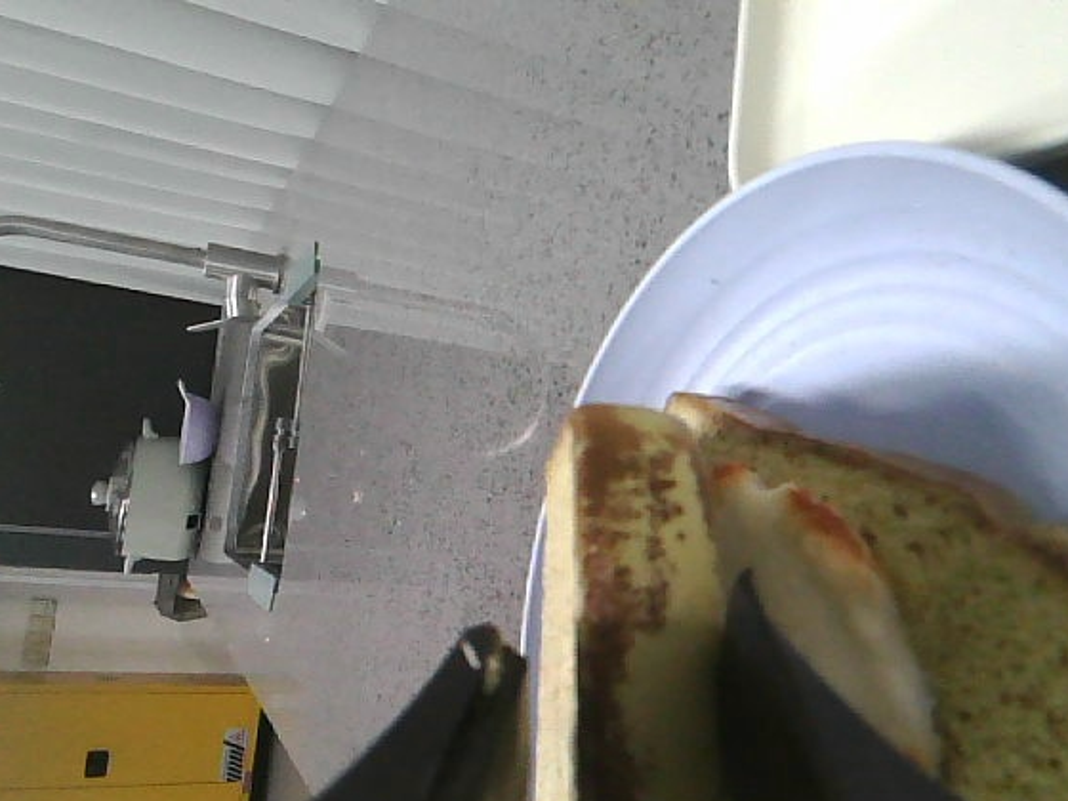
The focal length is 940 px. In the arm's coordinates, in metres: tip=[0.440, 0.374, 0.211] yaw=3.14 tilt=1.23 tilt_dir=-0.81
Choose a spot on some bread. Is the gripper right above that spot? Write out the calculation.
Bread: pixel (1021, 628)
Where the gripper would land: (918, 708)
Offset right in the picture ~ 0.010 m
Offset up in the picture ~ 0.011 m
Picture right, in the arm's axes = (cos(yaw), sin(yaw)) = (cos(3.14), sin(3.14)) = (-1.000, 0.002)
Picture up, in the arm's axes = (-sin(yaw), cos(yaw)) = (-0.002, -1.000)
Move = offset right * picture right + offset up * picture up = 0.010 * (-1.000, 0.002) + 0.011 * (-0.002, -1.000) = (-0.010, -0.011) m
New position = tip + move = (0.440, 0.374) + (-0.010, -0.011) = (0.430, 0.363) m
Distance to move = sqrt((-0.010)**2 + (-0.011)**2) = 0.015 m
Lined up (within 0.02 m)? 0.015 < 0.02, so yes
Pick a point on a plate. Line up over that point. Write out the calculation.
Plate: pixel (906, 296)
Where the gripper would land: (918, 708)
Offset right in the picture ~ -0.013 m
Offset up in the picture ~ 0.082 m
Picture right, in the arm's axes = (cos(yaw), sin(yaw)) = (cos(3.14), sin(3.14)) = (-1.000, 0.002)
Picture up, in the arm's axes = (-sin(yaw), cos(yaw)) = (-0.002, -1.000)
Move = offset right * picture right + offset up * picture up = -0.013 * (-1.000, 0.002) + 0.082 * (-0.002, -1.000) = (0.013, -0.082) m
New position = tip + move = (0.440, 0.374) + (0.013, -0.082) = (0.453, 0.292) m
Distance to move = sqrt(0.013**2 + (-0.082)**2) = 0.083 m
Already lined up (within 0.02 m)? 0.083 >= 0.02, so no
